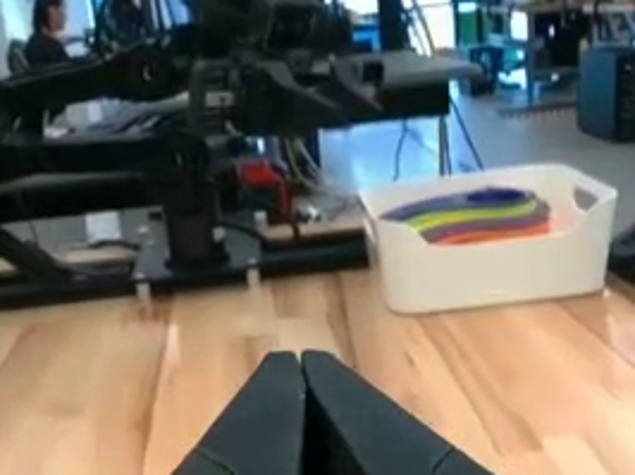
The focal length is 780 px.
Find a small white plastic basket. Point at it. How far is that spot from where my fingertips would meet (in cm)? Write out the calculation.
Where the fingertips would meet: pixel (306, 377), depth ≈ 10.9 cm
Small white plastic basket: pixel (521, 268), depth ≈ 62.5 cm
Ahead = object depth − fingertip depth = 62.5 − 10.9 = 51.6 cm
Right of the fingertips ≈ 22.4 cm
Down from the fingertips ≈ 0.1 cm
Distance = √(ahead² + right² + down²) = √(51.6² + 22.4² + 0.1²) = 56.3 cm
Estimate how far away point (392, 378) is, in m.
0.540
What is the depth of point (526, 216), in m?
0.641
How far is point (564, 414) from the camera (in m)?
0.471
